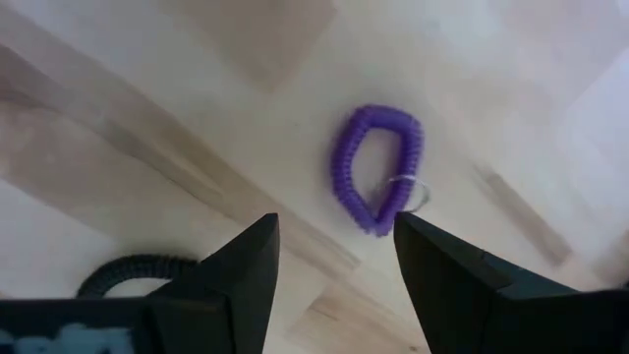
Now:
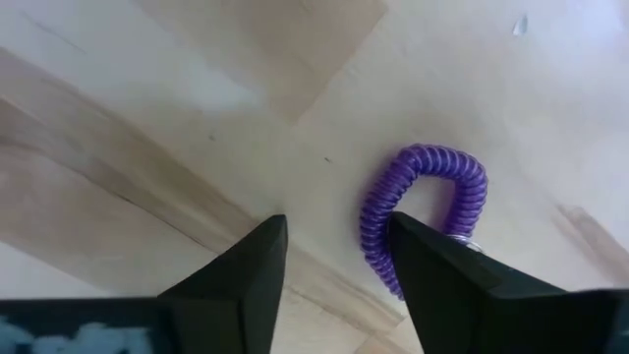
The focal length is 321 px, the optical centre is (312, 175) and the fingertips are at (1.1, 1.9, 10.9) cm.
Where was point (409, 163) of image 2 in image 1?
[363, 119]
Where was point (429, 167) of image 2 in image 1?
[379, 122]
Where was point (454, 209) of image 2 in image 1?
[402, 157]
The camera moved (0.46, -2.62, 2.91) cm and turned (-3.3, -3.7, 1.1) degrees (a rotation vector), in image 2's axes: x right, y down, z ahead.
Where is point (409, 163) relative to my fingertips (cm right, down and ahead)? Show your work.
In image 1: (363, 119)
Lens distortion: small
Corrected for the turn = (363, 119) rotated by (3.3, 3.7, -1.1) degrees = (384, 98)
Disparity in y = 98 - 163 = -65 px
Pixels from centre = 98 - 175 = -77 px
Depth = (focal length * move down - pixels from centre * move ahead) / disparity = (321 * (-2.62) - (-77) * 2.91) / (-65) = (-841.02 - (-224.07)) / (-65) = -616.95 / (-65) = 9.5 cm
Right of the camera = (x - centre x) * depth / focal length = (409 - 312) * 9.5 / 321 = 2.9 cm
Down from the camera = (y - centre y) * depth / focal length = (163 - 175) * 9.5 / 321 = -0.4 cm
From the fingertips = (right, down, depth) - fingertips = (2.9, -0.4, 9.5) - (1.1, 1.9, 10.9) = (1.8, -2.3, -1.4) cm
Between the fingers? no
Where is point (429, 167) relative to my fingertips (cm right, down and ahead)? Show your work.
In image 1: (379, 122)
Lens distortion: small
Corrected for the turn = (379, 122) rotated by (3.3, 3.7, -1.1) degrees = (401, 100)
Disparity in y = 100 - 167 = -67 px
Pixels from centre = 100 - 175 = -75 px
Depth = (focal length * move down - pixels from centre * move ahead) / disparity = (321 * (-2.62) - (-75) * 2.91) / (-67) = (-841.02 - (-218.25)) / (-67) = -622.77 / (-67) = 9.3 cm
Right of the camera = (x - centre x) * depth / focal length = (429 - 312) * 9.3 / 321 = 3.4 cm
Down from the camera = (y - centre y) * depth / focal length = (167 - 175) * 9.3 / 321 = -0.2 cm
From the fingertips = (right, down, depth) - fingertips = (3.4, -0.2, 9.3) - (1.1, 1.9, 10.9) = (2.3, -2.1, -1.6) cm
Between the fingers? no
